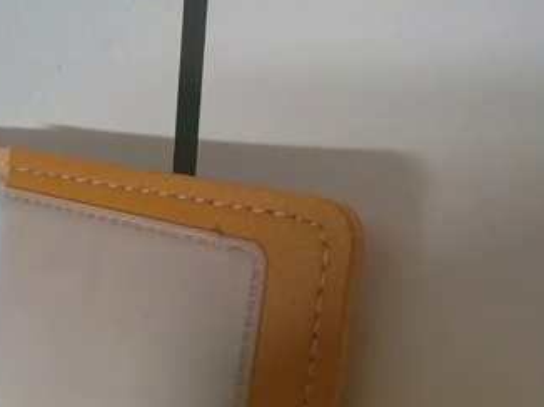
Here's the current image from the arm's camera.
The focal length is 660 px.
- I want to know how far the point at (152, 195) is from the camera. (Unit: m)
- 0.092 metres
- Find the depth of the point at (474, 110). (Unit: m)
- 0.085 metres
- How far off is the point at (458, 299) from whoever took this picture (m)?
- 0.084 metres
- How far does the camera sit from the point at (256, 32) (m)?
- 0.096 metres
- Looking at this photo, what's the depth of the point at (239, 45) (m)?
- 0.097 metres
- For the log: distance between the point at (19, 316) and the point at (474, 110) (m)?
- 0.073 metres
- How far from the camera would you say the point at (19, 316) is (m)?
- 0.101 metres
